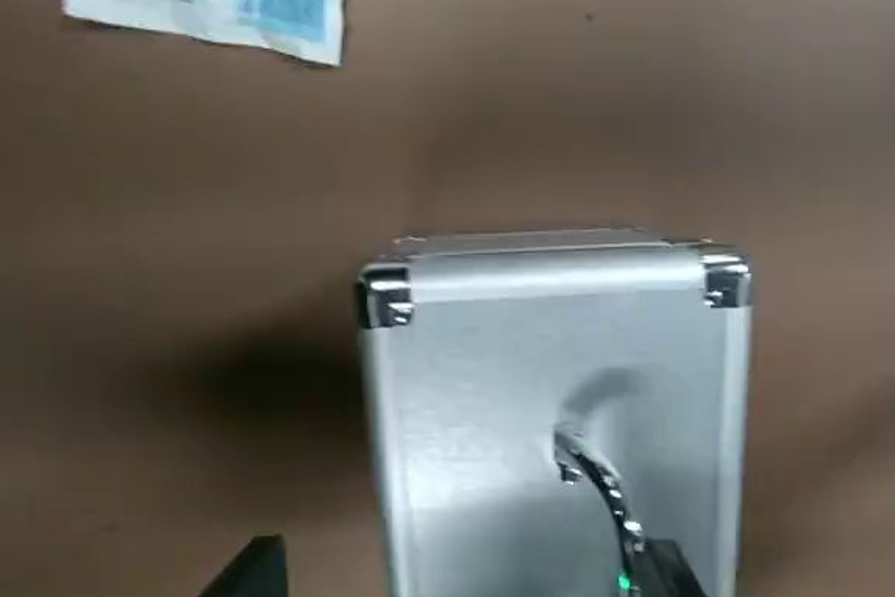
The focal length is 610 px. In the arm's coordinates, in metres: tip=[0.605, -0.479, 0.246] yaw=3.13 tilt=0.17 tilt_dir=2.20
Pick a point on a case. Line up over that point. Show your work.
Case: pixel (608, 333)
Where the gripper would land: (460, 421)
Error right in the picture ≈ 0.059 m
Error up in the picture ≈ 0.034 m
Picture right, in the arm's axes = (cos(yaw), sin(yaw)) = (cos(3.13), sin(3.13)) = (-1.000, 0.012)
Picture up, in the arm's axes = (-sin(yaw), cos(yaw)) = (-0.012, -1.000)
Move = error right × picture right + error up × picture up = 0.059 × (-1.000, 0.012) + 0.034 × (-0.012, -1.000) = (-0.059, -0.033) m
Target = tip + move = (0.605, -0.479) + (-0.059, -0.033) = (0.546, -0.512) m
Length of the move = √((-0.059)² + (-0.033)²) = 0.068 m
Already lined up (within 0.02 m)? 0.068 ≥ 0.02, so no
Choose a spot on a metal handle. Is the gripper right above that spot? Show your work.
Metal handle: pixel (577, 463)
Where the gripper would land: (460, 421)
Error right in the picture ≈ 0.045 m
Error up in the picture ≈ -0.016 m
Picture right, in the arm's axes = (cos(yaw), sin(yaw)) = (cos(3.13), sin(3.13)) = (-1.000, 0.012)
Picture up, in the arm's axes = (-sin(yaw), cos(yaw)) = (-0.012, -1.000)
Move = error right × picture right + error up × picture up = 0.045 × (-1.000, 0.012) + (-0.016) × (-0.012, -1.000) = (-0.045, 0.017) m
Target = tip + move = (0.605, -0.479) + (-0.045, 0.017) = (0.560, -0.462) m
Length of the move = √((-0.045)² + 0.017²) = 0.048 m
Lined up (within 0.02 m)? 0.048 ≥ 0.02, so no
